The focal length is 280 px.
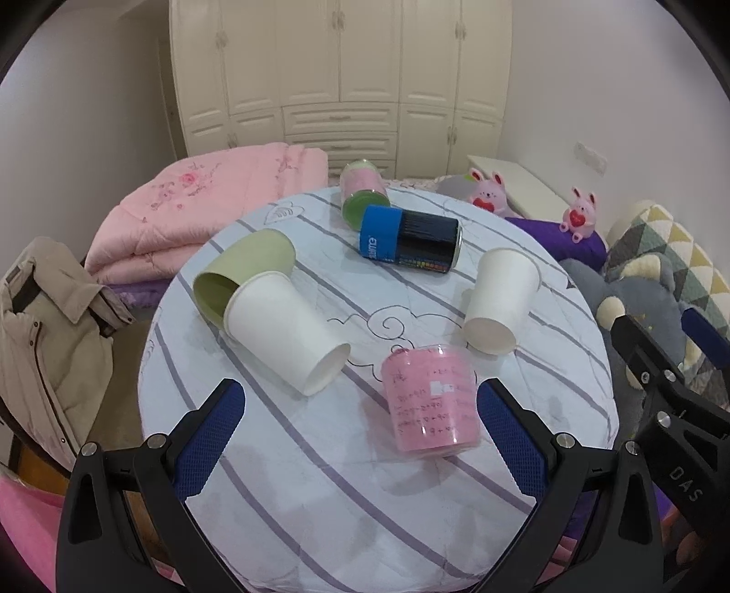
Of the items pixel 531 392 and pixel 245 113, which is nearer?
pixel 531 392

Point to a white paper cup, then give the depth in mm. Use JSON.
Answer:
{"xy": [283, 329], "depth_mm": 193}

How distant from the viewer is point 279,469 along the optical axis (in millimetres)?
169

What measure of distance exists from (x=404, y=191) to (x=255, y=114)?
1.706 meters

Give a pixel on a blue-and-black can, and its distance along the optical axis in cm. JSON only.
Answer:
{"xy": [411, 237], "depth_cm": 29.2}

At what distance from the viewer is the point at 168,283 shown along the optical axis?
834mm

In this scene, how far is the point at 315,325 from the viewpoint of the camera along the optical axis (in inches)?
7.85

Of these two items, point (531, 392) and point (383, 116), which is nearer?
point (531, 392)

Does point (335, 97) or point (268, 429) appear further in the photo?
point (335, 97)

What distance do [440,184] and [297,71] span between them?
1.206 meters

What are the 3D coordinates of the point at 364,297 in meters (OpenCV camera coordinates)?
(0.005, -0.002, 0.293)

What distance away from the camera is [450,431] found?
14.5 cm

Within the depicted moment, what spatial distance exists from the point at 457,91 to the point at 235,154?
148.3 cm

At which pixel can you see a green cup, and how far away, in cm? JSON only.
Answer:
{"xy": [242, 274], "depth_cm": 21.9}

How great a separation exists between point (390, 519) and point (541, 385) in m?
0.176

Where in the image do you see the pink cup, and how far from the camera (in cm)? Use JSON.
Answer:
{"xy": [429, 402], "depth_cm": 15.7}

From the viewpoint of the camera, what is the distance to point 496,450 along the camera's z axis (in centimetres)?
17.6

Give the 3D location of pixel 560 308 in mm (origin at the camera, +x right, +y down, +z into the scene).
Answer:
(243, 10, 278)

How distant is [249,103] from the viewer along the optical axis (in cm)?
146.6

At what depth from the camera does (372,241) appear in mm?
306

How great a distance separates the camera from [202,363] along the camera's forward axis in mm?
229
